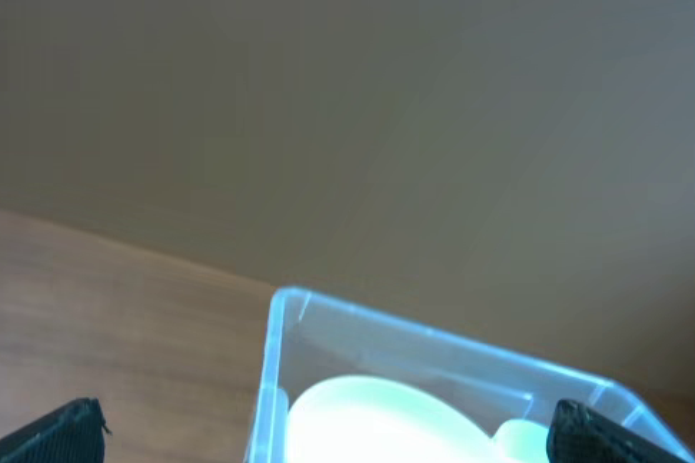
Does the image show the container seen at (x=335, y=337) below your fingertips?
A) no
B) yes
A

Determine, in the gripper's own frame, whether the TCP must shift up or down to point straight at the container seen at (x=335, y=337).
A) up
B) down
B

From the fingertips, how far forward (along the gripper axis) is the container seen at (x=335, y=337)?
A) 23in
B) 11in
B

